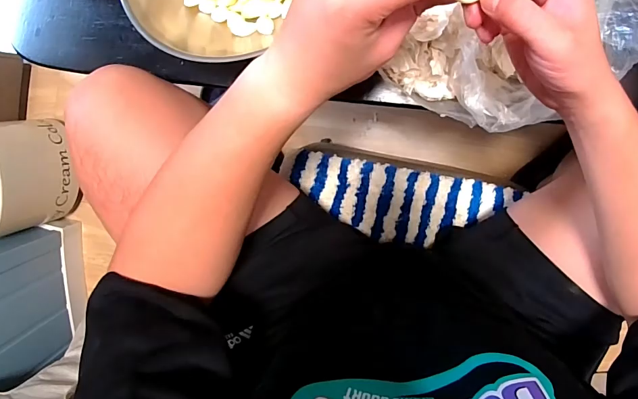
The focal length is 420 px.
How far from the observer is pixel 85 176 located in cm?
33.9

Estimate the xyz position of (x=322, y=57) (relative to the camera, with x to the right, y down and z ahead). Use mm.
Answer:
(0, -77, 218)

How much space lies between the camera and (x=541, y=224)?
1.260 ft

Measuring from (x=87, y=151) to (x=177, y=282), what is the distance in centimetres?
14.9

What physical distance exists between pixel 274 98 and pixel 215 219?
0.303ft

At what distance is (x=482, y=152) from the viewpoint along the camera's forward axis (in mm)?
760

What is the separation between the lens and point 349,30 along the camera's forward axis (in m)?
0.20

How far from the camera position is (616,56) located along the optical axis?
0.29 meters

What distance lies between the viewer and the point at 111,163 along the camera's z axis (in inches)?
12.89

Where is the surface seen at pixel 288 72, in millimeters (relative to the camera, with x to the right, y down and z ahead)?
(-19, -74, 238)

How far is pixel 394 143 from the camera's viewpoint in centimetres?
79.3

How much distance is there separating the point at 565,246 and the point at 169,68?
454mm

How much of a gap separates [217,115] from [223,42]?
187mm

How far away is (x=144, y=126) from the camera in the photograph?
0.33 meters

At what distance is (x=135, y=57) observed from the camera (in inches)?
16.57

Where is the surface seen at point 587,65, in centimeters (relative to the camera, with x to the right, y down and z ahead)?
(15.1, -7.8, 19.3)
